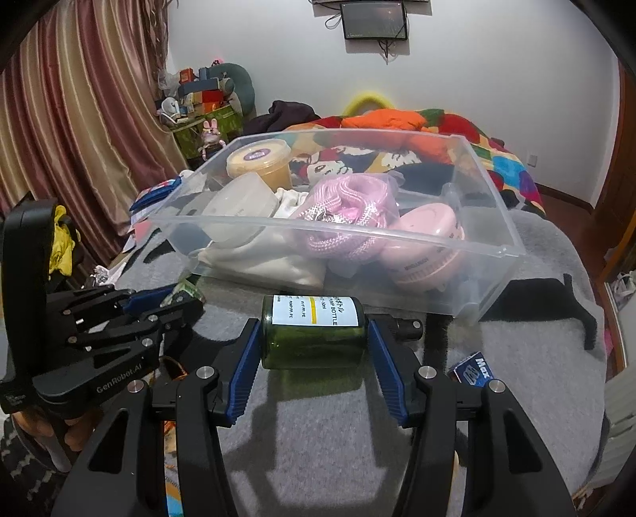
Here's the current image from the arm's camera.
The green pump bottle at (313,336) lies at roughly 11.3 cm from the camera.
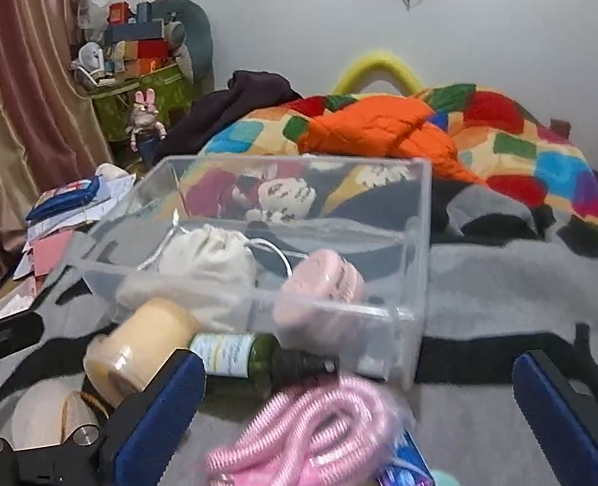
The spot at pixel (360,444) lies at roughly 17.2 cm from the camera.
